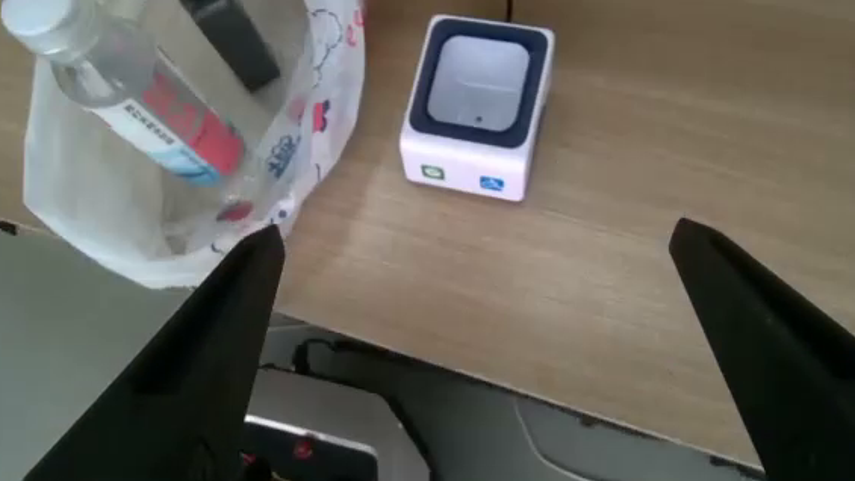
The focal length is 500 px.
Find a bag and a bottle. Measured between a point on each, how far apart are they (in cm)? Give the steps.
Bag: pixel (156, 227), depth ≈ 39.6 cm
Bottle: pixel (115, 76), depth ≈ 26.2 cm
Offset across the image ≈ 8.9 cm
Depth offset = 39.6 − 26.2 = 13.4 cm
Straight-line distance = √(offset across the image² + depth offset²) = √(8.9² + 13.4²) = 16.1 cm
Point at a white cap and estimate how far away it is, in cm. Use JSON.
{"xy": [52, 18], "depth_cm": 23.3}
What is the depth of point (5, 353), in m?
1.208
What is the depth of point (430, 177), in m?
0.387
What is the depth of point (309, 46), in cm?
44.8
